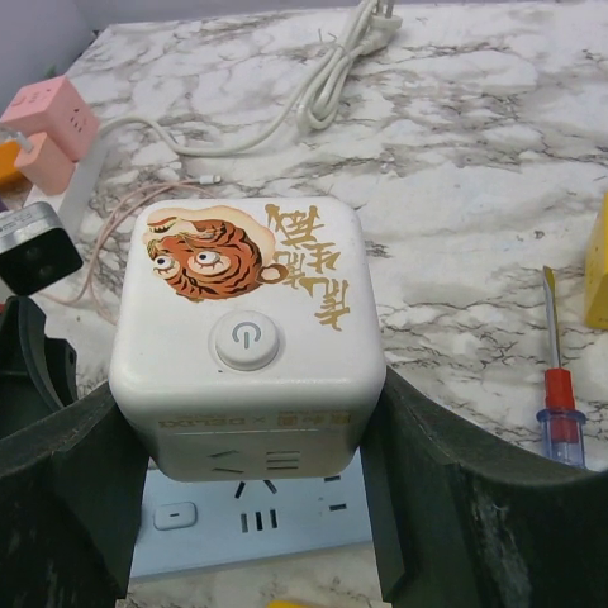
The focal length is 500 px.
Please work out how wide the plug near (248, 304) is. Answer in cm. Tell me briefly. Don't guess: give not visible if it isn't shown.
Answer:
About 5.4 centimetres across.
